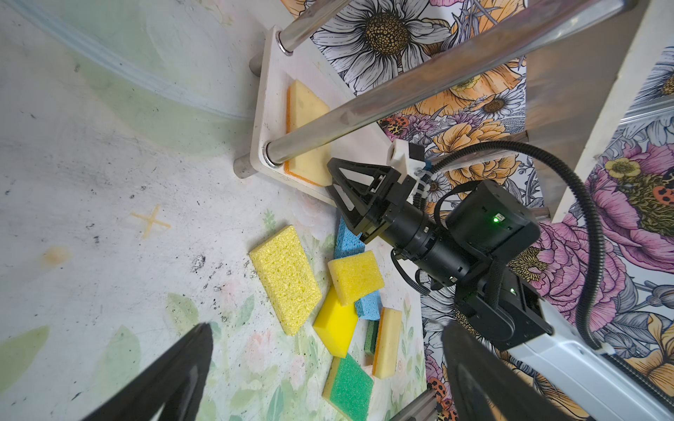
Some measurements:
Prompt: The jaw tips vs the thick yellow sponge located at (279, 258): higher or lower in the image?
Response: lower

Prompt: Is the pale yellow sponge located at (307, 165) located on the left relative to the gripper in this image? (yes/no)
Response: yes

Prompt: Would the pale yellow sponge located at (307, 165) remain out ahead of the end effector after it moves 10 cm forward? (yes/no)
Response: yes

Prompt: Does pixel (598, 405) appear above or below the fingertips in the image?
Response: below

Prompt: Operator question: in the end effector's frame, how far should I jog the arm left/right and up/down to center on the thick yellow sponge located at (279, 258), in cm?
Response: left 6.7 cm; down 11.6 cm

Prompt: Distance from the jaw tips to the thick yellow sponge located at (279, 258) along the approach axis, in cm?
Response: 19.0 cm

